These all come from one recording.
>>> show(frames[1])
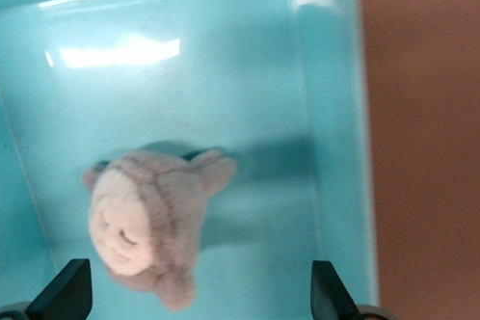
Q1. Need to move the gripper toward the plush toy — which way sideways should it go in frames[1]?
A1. left

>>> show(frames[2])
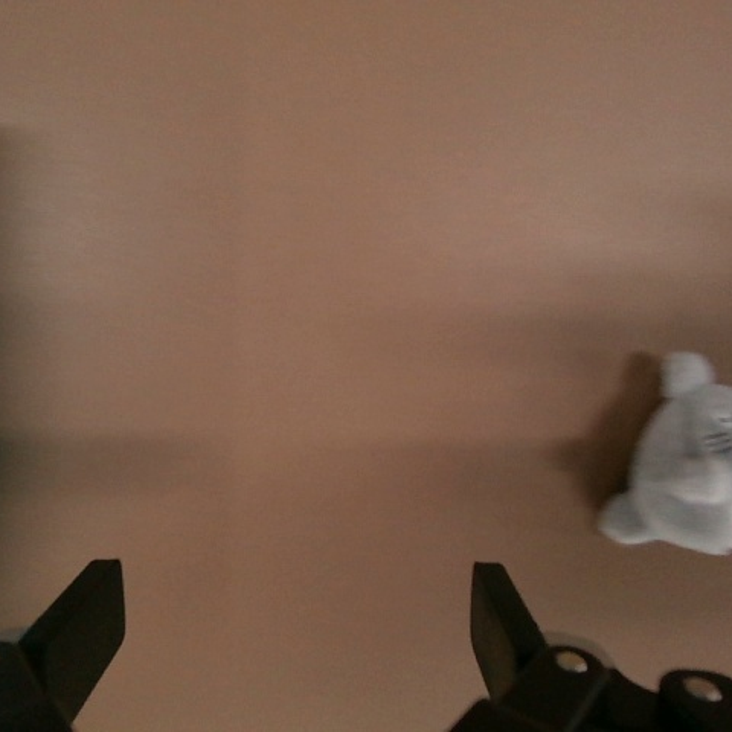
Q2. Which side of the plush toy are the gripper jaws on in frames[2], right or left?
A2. left

